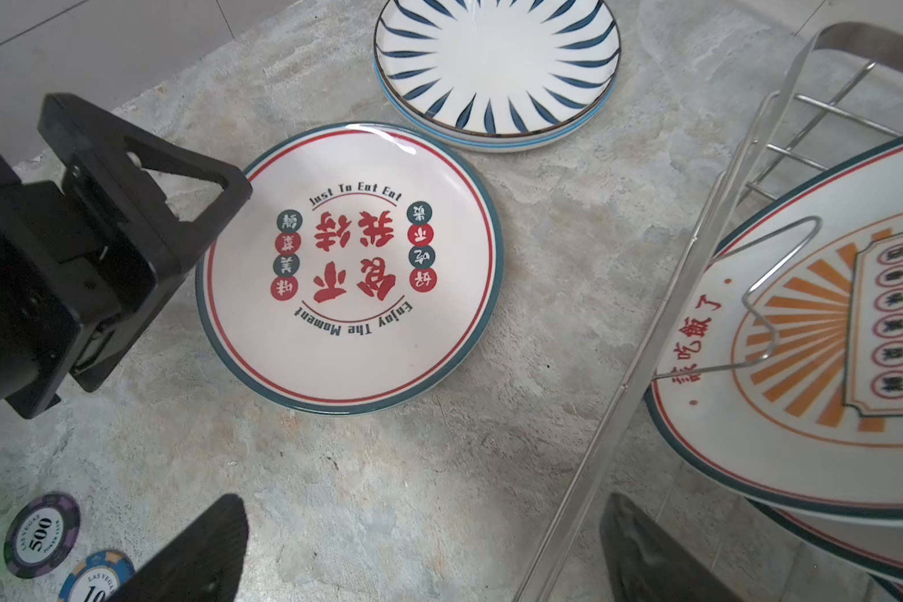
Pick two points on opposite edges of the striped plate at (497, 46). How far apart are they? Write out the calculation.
Real span ≈ 20.3 cm
Edges: (373, 53), (620, 53)
Span in the image = 620 − 373 = 247 px
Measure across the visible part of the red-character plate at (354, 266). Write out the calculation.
Real span ≈ 19.5 cm
Edges: (279, 404), (429, 140)
Span in the image = √((429 − 279)² + (404 − 140)²) = 304 px
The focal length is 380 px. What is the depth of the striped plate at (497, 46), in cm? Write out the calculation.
Distance = focal length × real span ÷ span in the image = 380 × 20.3 ÷ 247 = 31.2 cm
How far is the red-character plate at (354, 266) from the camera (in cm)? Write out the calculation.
Distance = focal length × real span ÷ span in the image = 380 × 19.5 ÷ 304 = 24.4 cm
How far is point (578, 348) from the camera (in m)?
0.253
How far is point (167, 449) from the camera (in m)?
0.240
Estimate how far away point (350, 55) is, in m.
0.362
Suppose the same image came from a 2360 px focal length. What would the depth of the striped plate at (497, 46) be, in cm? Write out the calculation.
Distance = focal length × real span ÷ span in the image = 2360 × 20.3 ÷ 247 = 194.0 cm
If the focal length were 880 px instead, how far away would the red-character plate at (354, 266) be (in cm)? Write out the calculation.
Distance = focal length × real span ÷ span in the image = 880 × 19.5 ÷ 304 = 56.4 cm
